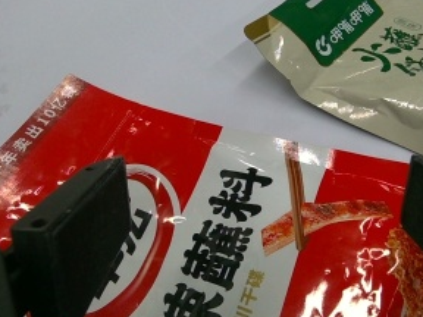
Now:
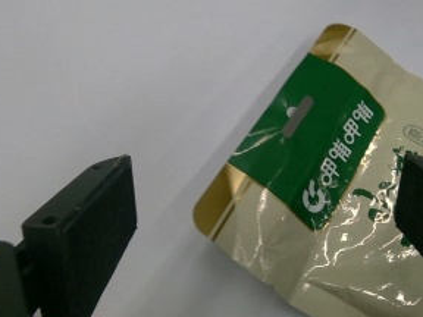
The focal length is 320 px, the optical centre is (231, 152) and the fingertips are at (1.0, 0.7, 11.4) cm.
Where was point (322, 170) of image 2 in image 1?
[331, 33]
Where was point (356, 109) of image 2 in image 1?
[360, 5]
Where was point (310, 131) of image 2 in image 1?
[325, 9]
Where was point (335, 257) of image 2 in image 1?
[335, 78]
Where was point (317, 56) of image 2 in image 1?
out of view
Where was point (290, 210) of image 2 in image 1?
[307, 46]
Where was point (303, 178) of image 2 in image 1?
[317, 33]
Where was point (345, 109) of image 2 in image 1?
[353, 3]
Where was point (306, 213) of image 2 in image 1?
[317, 53]
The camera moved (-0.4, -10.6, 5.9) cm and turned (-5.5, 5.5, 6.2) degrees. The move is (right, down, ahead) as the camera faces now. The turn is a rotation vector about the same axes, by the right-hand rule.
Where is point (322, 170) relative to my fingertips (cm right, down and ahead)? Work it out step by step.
In image 1: (331, 33)
Lens distortion: small
Without the rotation = (331, 33) rotated by (5.5, -5.5, -6.2) degrees = (286, -9)
Disparity in y = -9 - 170 = -179 px
Pixels from centre = -9 - 152 = -161 px
Depth = (focal length * move down - pixels from centre * move ahead) / disparity = (320 * (-10.6) - (-161) * 5.9) / (-179) = (-3392 - (-949.9)) / (-179) = -2442.1 / (-179) = 13.6 cm
Right of the camera = (x - centre x) * depth / focal length = (322 - 231) * 13.6 / 320 = 3.9 cm
Down from the camera = (y - centre y) * depth / focal length = (170 - 152) * 13.6 / 320 = 0.8 cm
From the fingertips = (right, down, depth) - fingertips = (3.9, 0.8, 13.6) - (1.0, 0.7, 11.4) = (2.9, 0.1, 2.2) cm
Between the fingers? no
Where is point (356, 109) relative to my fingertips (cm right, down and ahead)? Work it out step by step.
In image 1: (360, 5)
Lens distortion: small
Without the rotation = (360, 5) rotated by (5.5, -5.5, -6.2) degrees = (313, -41)
Disparity in y = -41 - 109 = -150 px
Pixels from centre = -41 - 152 = -193 px
Depth = (focal length * move down - pixels from centre * move ahead) / disparity = (320 * (-10.6) - (-193) * 5.9) / (-150) = (-3392 - (-1138.7)) / (-150) = -2253.3 / (-150) = 15.0 cm
Right of the camera = (x - centre x) * depth / focal length = (356 - 231) * 15.0 / 320 = 5.9 cm
Down from the camera = (y - centre y) * depth / focal length = (109 - 152) * 15.0 / 320 = -2.0 cm
From the fingertips = (right, down, depth) - fingertips = (5.9, -2.0, 15.0) - (1.0, 0.7, 11.4) = (4.9, -2.7, 3.6) cm
Between the fingers? no
